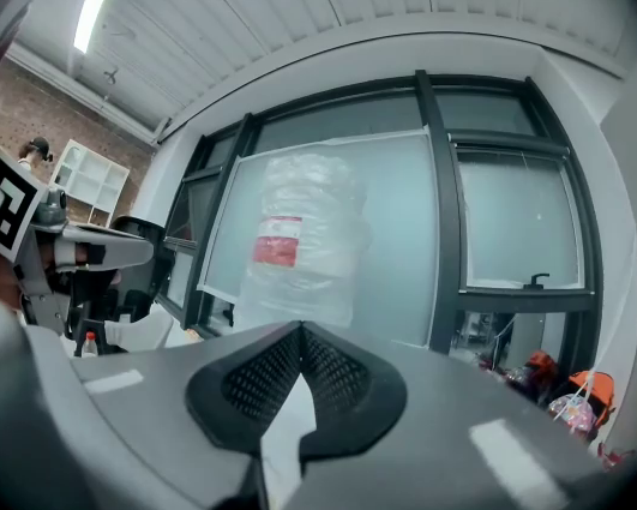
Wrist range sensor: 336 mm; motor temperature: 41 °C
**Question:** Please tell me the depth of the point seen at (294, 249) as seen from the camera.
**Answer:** 33.7 centimetres

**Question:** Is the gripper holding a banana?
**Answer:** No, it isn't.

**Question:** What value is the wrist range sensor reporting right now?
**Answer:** The wrist range sensor reads 336 mm.

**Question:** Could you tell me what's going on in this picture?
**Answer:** A robot gripper with dark, textured fingers points toward a large plastic-wrapped bundle standing in front of dark-framed frosted windows in an indoor workspace.

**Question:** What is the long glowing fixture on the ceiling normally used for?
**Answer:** Lighting the room.

